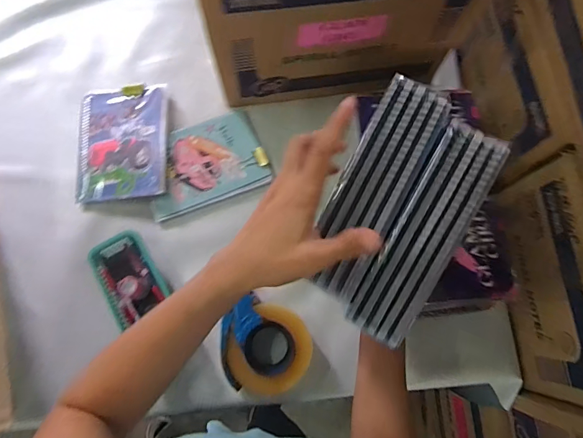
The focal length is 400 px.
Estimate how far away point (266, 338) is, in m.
0.586
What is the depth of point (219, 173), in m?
0.702
